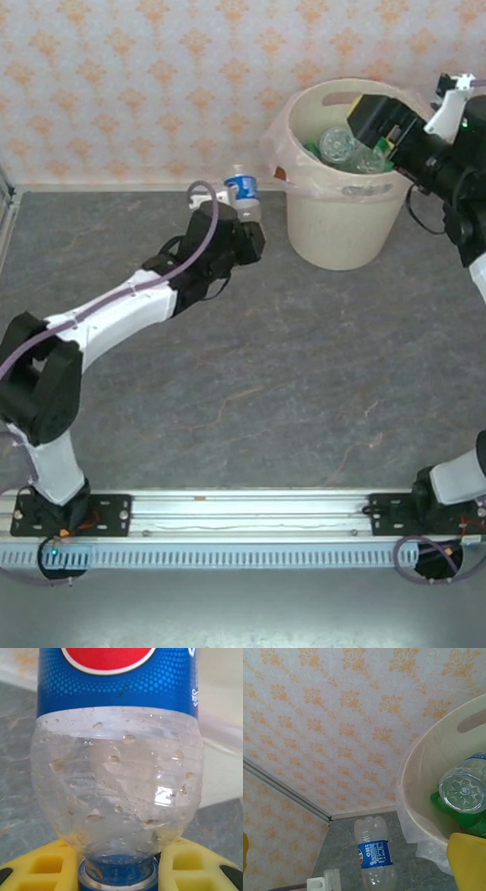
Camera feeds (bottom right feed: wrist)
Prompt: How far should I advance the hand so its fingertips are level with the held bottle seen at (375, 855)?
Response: About 16.6 cm

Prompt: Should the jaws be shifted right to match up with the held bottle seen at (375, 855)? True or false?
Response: True

